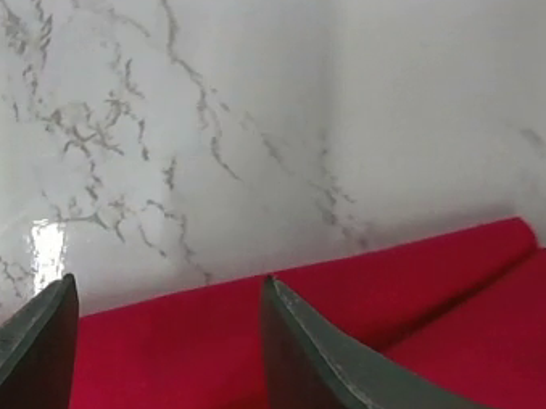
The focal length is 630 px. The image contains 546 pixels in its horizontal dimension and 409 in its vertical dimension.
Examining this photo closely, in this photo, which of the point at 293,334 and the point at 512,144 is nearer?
the point at 293,334

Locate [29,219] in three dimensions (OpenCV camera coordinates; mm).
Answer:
(-77, 5, 191)

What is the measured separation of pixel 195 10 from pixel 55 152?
61 millimetres

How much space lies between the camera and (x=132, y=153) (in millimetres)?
190

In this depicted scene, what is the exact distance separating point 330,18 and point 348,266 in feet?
0.236

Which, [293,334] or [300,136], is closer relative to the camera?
[293,334]

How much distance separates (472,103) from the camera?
191 millimetres

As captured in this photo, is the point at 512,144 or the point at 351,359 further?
the point at 512,144

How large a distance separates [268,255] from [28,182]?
3.09 inches

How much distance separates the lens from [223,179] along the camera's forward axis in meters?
0.191

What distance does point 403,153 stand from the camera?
0.192 metres

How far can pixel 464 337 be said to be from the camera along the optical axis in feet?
0.581

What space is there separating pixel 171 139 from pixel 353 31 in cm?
6.2

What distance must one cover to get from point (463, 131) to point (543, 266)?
43mm

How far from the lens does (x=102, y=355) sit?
0.176 metres

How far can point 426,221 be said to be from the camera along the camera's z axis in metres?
0.194

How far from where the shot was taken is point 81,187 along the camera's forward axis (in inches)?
7.50

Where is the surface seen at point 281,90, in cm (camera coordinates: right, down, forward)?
(0.2, -3.4, 18.9)

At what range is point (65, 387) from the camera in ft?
0.416

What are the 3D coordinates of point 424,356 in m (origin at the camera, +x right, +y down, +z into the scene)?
(0.040, 0.041, 0.177)
